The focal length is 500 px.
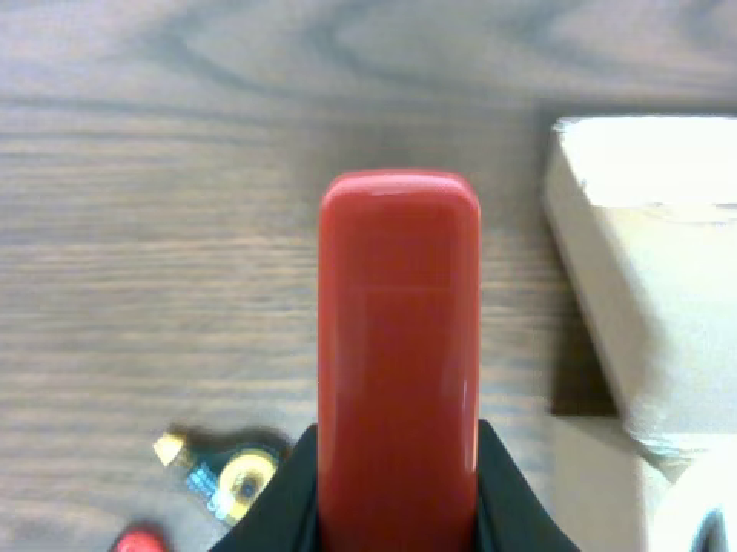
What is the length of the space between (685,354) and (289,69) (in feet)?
0.765

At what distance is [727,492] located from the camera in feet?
0.457

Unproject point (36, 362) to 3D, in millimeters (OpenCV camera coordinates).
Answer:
(-168, 44, 257)

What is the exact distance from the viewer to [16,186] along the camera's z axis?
272mm

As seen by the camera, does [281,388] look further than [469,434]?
Yes

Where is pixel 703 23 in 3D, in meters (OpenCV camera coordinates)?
(0.185, -0.139, 0.265)

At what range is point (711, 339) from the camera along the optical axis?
0.564ft

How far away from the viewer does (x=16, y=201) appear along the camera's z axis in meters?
0.271

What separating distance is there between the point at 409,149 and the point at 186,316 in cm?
14.4

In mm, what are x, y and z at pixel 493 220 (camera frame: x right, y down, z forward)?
(65, -29, 255)

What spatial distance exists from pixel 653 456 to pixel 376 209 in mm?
133

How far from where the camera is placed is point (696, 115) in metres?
0.257

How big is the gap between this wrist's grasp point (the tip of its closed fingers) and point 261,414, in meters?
0.165

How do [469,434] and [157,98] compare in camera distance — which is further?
[157,98]

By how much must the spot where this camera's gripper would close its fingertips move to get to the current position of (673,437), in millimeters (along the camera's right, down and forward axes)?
(87, 14, 48)

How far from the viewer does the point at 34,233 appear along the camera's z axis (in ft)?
0.878

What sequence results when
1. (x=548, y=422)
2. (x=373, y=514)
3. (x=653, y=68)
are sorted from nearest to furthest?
(x=373, y=514)
(x=548, y=422)
(x=653, y=68)

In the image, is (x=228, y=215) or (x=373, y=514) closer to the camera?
(x=373, y=514)

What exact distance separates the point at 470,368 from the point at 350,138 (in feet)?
0.717

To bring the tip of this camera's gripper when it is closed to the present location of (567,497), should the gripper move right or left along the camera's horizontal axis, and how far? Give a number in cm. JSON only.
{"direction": "right", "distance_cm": 8.4}

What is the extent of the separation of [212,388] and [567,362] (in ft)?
0.578

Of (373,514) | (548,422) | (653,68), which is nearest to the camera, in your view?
(373,514)

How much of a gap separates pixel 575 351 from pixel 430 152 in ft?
0.413

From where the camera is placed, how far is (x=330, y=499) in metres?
0.066

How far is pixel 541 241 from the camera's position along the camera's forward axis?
25.2 centimetres

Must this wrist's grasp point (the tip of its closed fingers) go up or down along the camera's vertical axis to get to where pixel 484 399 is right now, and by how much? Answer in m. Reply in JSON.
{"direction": "down", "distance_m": 0.027}

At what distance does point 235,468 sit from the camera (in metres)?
0.231
